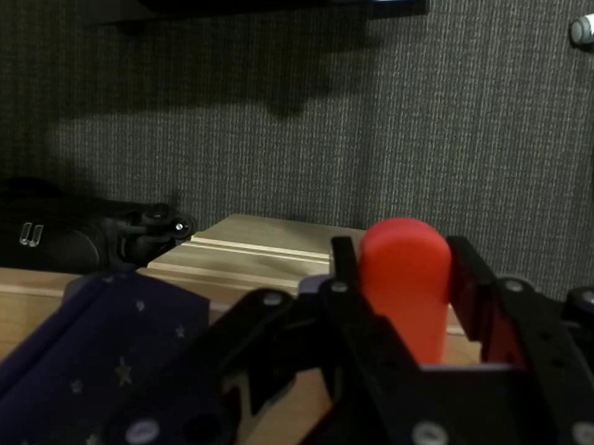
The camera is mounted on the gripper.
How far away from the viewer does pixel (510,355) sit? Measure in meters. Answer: Approximately 0.101 meters.
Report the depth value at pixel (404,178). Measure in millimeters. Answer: Pixel (404,178) sits about 931 millimeters away.
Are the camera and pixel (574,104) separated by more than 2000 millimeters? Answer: no
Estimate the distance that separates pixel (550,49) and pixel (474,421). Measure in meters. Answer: My estimate is 0.988 meters.
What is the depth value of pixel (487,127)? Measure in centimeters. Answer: The depth is 90.1 centimeters.
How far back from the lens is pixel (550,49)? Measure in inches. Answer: Somewhere near 34.1 inches.
